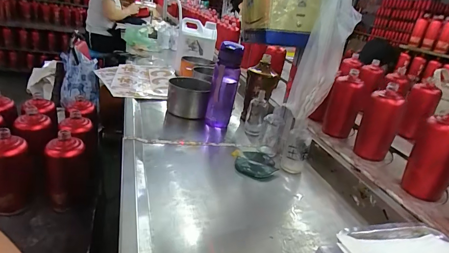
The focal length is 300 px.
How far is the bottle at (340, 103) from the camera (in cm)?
85.4
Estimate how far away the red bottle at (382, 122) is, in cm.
73.7
